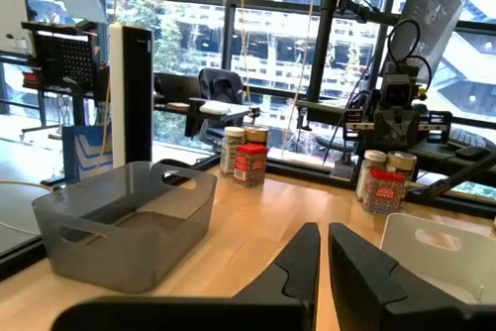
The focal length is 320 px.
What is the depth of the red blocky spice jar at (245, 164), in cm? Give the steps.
True span ≈ 6.7 cm
Edges: (234, 163), (265, 167)
Apparent span = √((265 − 234)² + (167 − 163)²) = 31 px
Depth = focal length × true span / apparent span = 320 × 6.7 / 31 = 69.2 cm
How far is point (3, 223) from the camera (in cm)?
194.6
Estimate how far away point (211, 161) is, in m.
0.77
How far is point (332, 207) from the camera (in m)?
0.64
